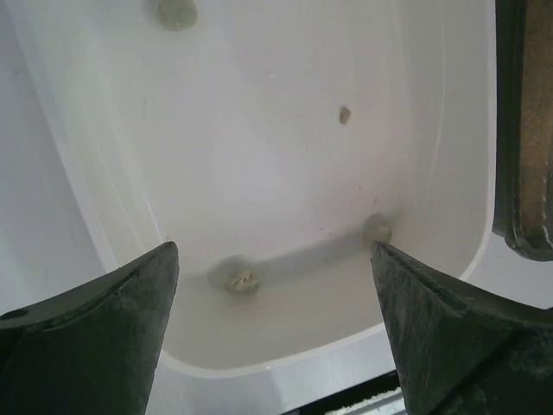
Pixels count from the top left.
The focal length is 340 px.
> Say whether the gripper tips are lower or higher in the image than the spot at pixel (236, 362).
Higher
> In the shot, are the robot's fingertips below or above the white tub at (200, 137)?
Below
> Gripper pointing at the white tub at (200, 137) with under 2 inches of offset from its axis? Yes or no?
No
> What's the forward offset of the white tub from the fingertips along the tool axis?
6.4 inches
